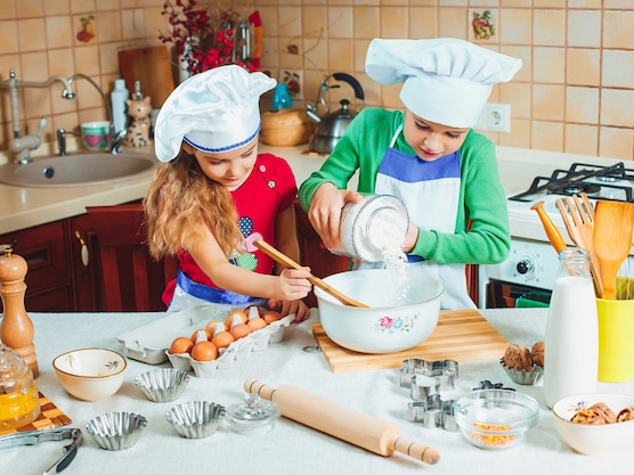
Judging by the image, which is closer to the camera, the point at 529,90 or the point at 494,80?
the point at 494,80

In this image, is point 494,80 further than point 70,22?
No

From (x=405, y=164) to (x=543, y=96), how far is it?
1.03 metres

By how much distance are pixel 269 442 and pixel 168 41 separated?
221 cm

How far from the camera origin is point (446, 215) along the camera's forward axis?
1971mm

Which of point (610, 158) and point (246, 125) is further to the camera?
point (610, 158)

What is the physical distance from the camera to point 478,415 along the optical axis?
137 cm

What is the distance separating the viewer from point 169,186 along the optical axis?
186 centimetres

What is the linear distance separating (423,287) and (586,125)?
1.30 metres

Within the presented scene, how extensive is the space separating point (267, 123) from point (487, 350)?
1836 millimetres

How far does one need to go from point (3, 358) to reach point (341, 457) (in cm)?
50

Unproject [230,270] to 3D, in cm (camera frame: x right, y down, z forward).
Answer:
(-16, 6, 179)

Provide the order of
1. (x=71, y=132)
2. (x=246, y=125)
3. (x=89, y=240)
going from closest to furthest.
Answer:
(x=246, y=125)
(x=89, y=240)
(x=71, y=132)

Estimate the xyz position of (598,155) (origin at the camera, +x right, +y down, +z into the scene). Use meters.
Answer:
(0.80, -0.23, 2.79)

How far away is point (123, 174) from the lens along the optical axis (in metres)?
3.21

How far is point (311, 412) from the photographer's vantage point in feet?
4.44

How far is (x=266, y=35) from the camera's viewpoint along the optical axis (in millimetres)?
3479

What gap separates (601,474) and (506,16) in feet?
6.26

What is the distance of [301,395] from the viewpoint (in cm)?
139

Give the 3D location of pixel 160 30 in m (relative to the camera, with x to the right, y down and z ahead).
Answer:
(-0.56, -0.74, 3.49)

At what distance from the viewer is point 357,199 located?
1.71 m

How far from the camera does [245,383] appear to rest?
1.45 metres

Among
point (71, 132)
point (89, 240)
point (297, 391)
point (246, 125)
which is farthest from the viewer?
point (71, 132)
